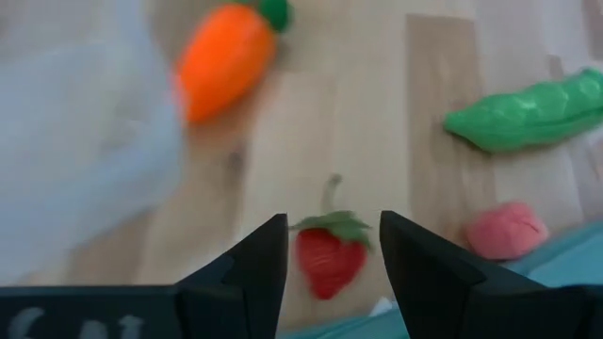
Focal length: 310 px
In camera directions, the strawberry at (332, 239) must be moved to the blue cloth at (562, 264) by 10.0 cm right, 1.1 cm down and 0.2 cm forward.
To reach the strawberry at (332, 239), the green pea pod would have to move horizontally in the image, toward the left.
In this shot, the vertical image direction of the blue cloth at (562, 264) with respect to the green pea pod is down.
